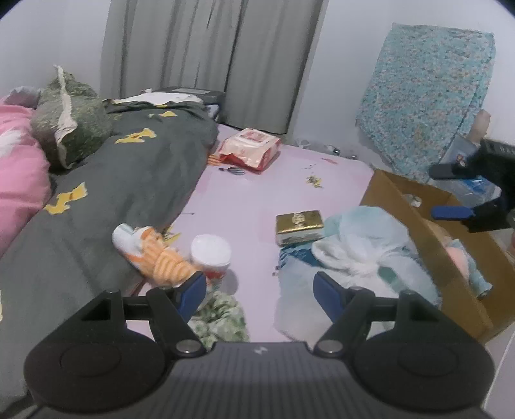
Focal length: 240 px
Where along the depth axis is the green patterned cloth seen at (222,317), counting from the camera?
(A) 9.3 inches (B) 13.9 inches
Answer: (A)
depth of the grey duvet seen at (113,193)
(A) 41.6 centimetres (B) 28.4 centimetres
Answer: (B)
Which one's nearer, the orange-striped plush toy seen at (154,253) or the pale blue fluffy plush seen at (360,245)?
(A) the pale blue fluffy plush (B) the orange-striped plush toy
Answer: (B)
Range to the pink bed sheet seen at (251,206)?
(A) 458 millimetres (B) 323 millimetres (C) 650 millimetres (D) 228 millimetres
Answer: (A)
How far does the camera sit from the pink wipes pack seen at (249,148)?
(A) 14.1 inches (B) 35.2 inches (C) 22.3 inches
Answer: (C)
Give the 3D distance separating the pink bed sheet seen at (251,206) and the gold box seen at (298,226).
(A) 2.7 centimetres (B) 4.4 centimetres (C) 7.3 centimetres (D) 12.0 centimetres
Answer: (D)
